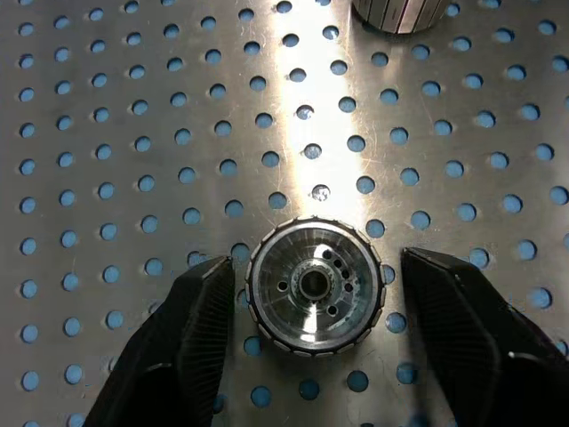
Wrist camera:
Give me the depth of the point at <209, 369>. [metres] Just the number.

0.08

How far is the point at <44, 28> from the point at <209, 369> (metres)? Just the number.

0.16

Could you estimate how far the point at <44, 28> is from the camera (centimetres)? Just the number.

15

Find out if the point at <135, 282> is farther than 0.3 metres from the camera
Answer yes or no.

No.

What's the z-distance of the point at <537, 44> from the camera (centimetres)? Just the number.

13

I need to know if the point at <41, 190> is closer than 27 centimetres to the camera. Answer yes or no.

Yes.

